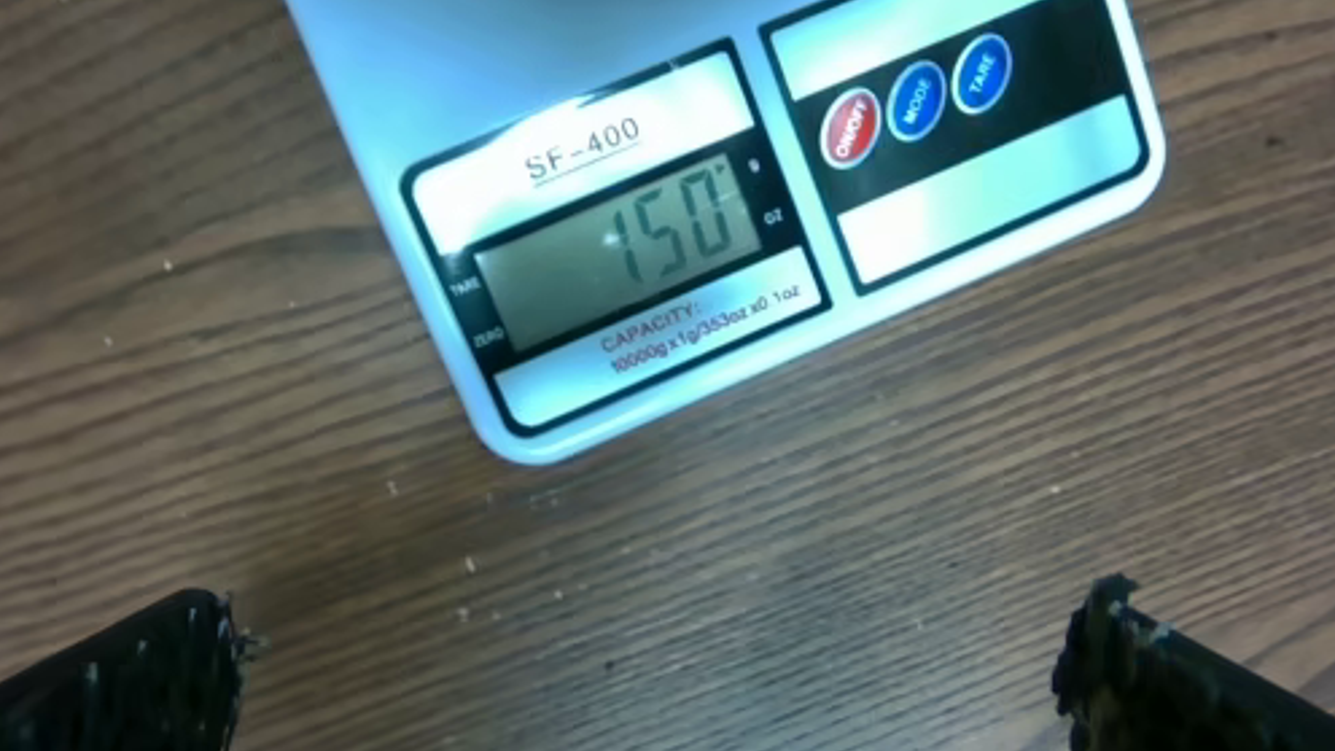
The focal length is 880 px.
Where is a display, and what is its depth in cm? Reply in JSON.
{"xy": [668, 232], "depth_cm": 17.1}
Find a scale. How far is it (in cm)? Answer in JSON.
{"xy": [722, 144], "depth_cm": 17.0}
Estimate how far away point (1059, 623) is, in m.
0.196
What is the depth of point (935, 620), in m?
0.194
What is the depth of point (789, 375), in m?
0.191
